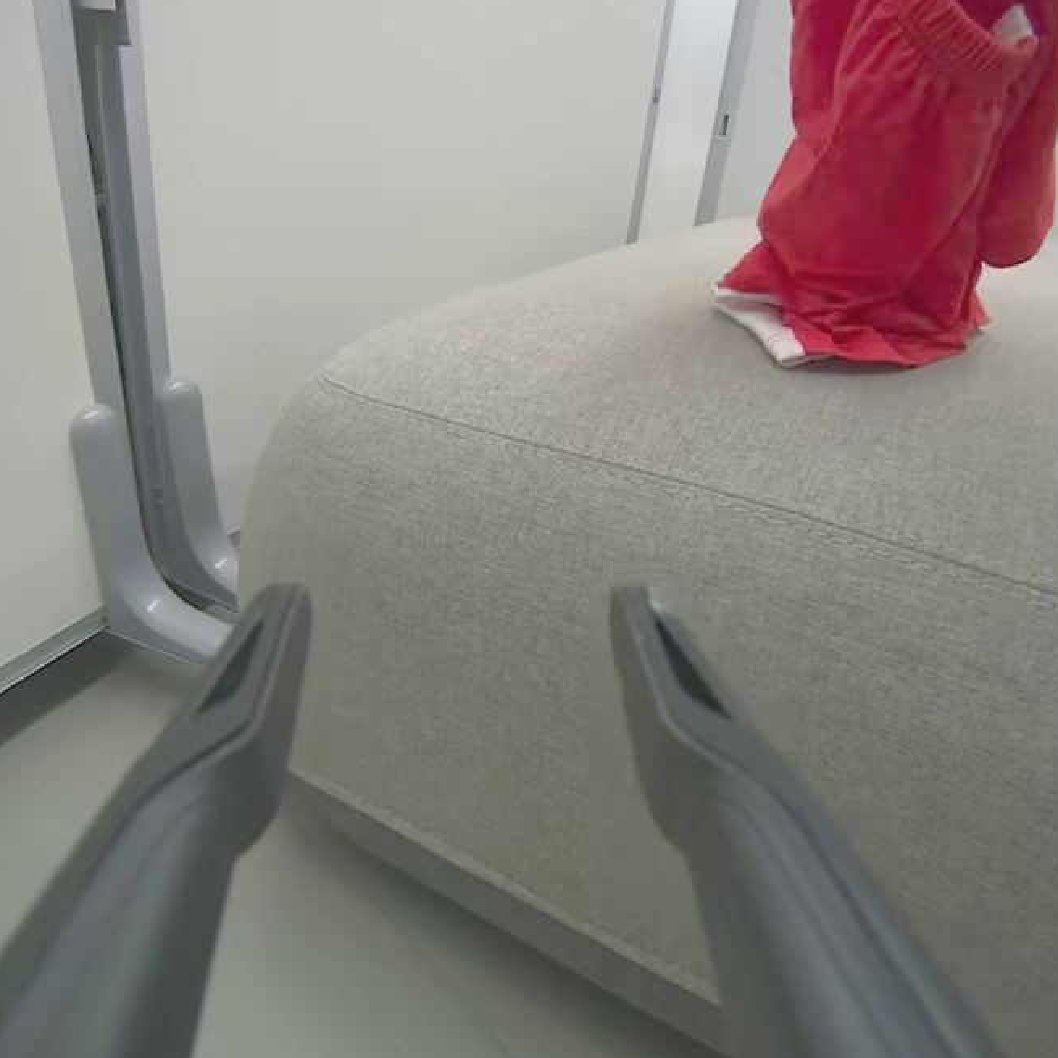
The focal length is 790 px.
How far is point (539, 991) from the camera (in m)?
0.463
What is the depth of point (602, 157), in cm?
119.2
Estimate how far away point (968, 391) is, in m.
0.317
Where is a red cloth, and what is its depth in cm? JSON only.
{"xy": [912, 184], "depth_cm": 29.1}
